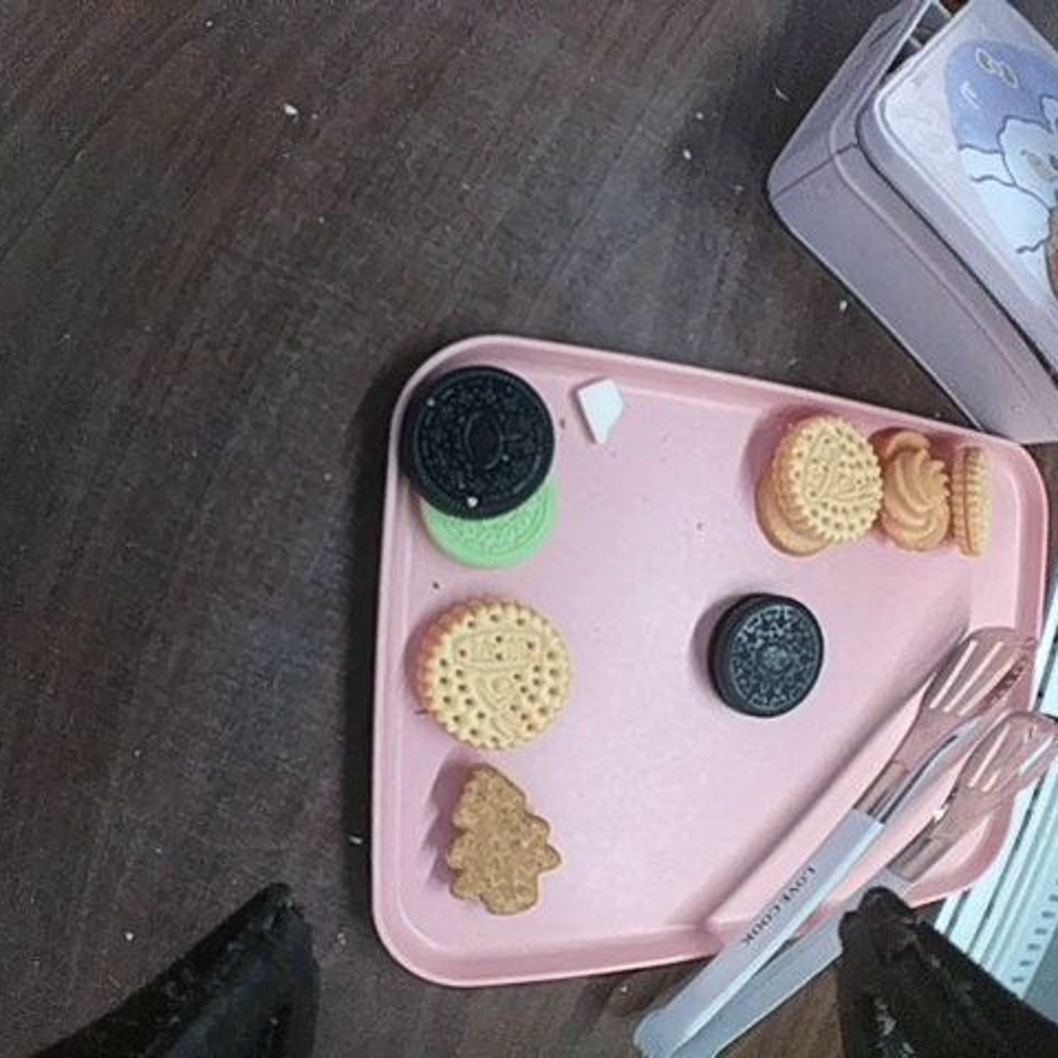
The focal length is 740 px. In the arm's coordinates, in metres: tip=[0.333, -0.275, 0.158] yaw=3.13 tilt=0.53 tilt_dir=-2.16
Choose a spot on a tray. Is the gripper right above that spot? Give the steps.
Tray: pixel (651, 805)
Where the gripper would land: (444, 726)
Offset right in the picture ≈ 0.076 m
Offset up in the picture ≈ -0.037 m
Picture right, in the arm's axes = (cos(yaw), sin(yaw)) = (cos(3.13), sin(3.13)) = (-1.000, 0.012)
Picture up, in the arm's axes = (-sin(yaw), cos(yaw)) = (-0.012, -1.000)
Move = offset right × picture right + offset up × picture up = 0.076 × (-1.000, 0.012) + (-0.037) × (-0.012, -1.000) = (-0.076, 0.038) m
New position = tip + move = (0.333, -0.275) + (-0.076, 0.038) = (0.257, -0.237) m
Length of the move = √((-0.076)² + 0.038²) = 0.085 m
Lined up (within 0.02 m)? 0.085 ≥ 0.02, so no
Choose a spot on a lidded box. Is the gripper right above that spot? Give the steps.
Lidded box: pixel (1015, 199)
Where the gripper would land: (444, 726)
Offset right in the picture ≈ 0.198 m
Offset up in the picture ≈ 0.188 m
Picture right, in the arm's axes = (cos(yaw), sin(yaw)) = (cos(3.13), sin(3.13)) = (-1.000, 0.012)
Picture up, in the arm's axes = (-sin(yaw), cos(yaw)) = (-0.012, -1.000)
Move = offset right × picture right + offset up × picture up = 0.198 × (-1.000, 0.012) + 0.188 × (-0.012, -1.000) = (-0.200, -0.186) m
New position = tip + move = (0.333, -0.275) + (-0.200, -0.186) = (0.133, -0.461) m
Length of the move = √((-0.200)² + (-0.186)²) = 0.273 m
Lined up (within 0.02 m)? 0.273 ≥ 0.02, so no
